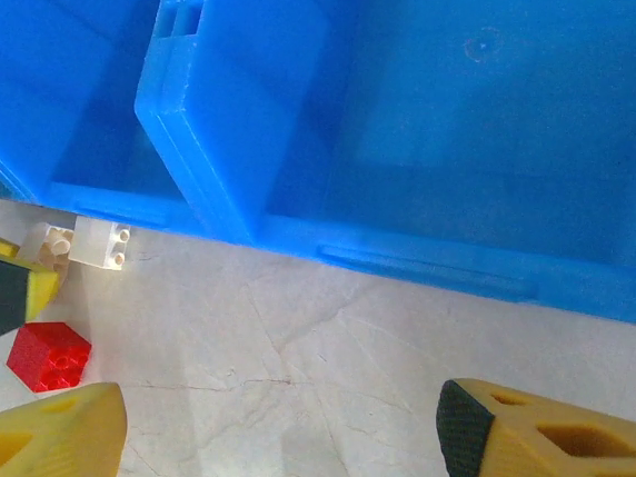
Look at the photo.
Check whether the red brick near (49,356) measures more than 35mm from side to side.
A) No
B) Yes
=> B) Yes
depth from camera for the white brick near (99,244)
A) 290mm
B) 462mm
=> A) 290mm
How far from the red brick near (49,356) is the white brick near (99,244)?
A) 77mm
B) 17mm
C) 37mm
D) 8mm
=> A) 77mm
